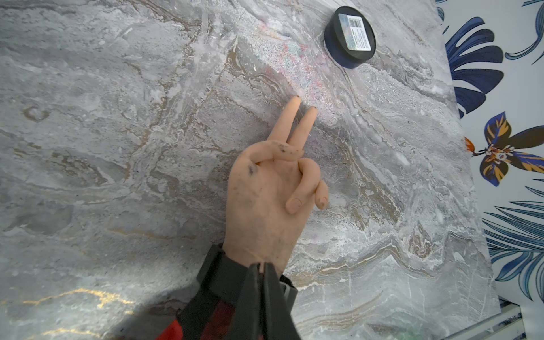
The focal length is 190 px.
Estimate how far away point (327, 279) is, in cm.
22.2
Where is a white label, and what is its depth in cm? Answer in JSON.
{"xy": [356, 37], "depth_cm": 30.0}
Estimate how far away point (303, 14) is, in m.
0.294
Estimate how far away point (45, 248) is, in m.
0.137
